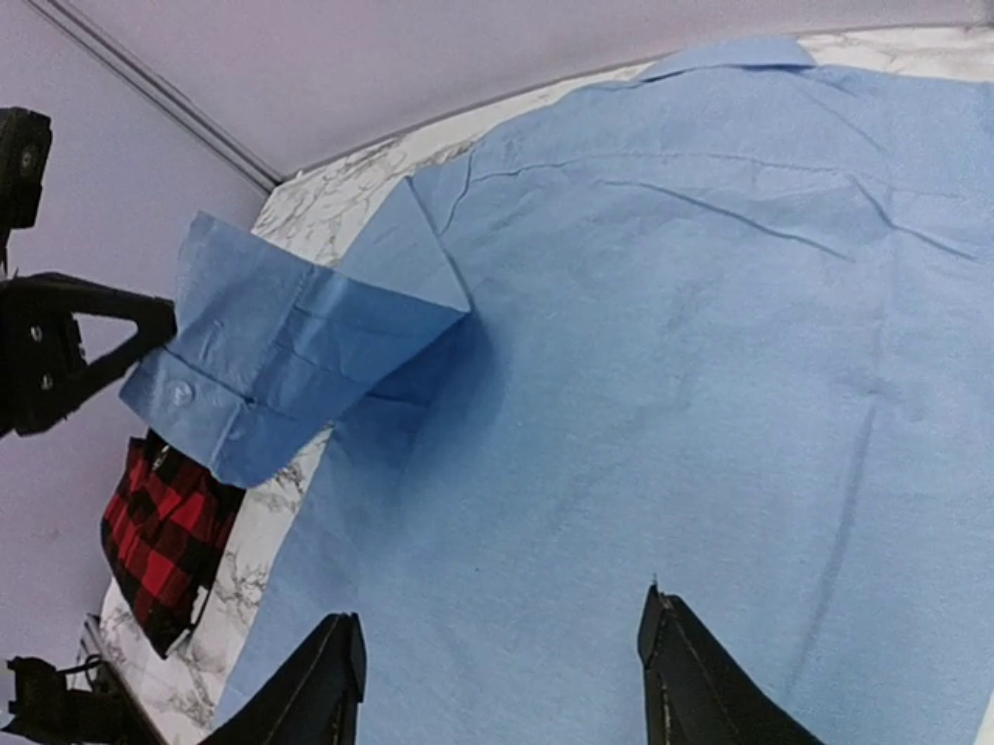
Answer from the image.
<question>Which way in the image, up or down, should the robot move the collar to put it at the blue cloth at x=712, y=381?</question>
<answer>down</answer>
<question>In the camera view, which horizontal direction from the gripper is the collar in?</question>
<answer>right</answer>
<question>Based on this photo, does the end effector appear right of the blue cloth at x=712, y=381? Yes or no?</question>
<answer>no</answer>
